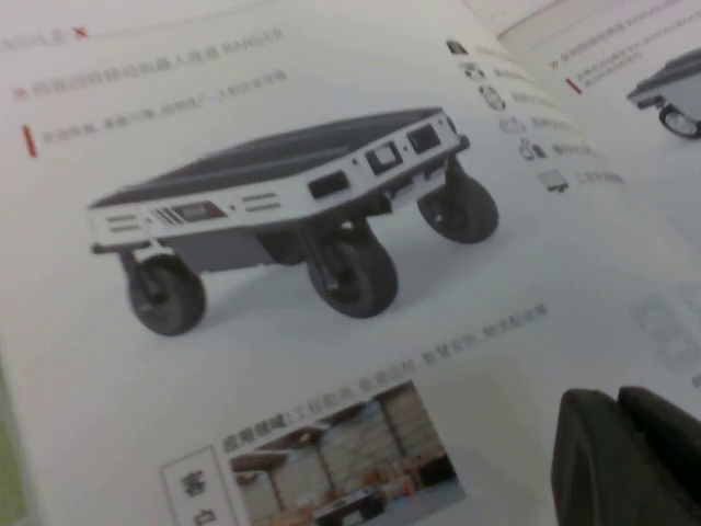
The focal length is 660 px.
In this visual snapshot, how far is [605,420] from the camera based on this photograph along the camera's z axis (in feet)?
0.301

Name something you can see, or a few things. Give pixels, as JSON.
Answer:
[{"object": "flat four-wheeled vehicle", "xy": [297, 219]}]

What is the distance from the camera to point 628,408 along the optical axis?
9.8cm

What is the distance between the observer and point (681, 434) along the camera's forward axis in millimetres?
88

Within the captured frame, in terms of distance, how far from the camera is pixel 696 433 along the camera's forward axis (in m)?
0.089

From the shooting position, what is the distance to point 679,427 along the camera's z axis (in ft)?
0.295
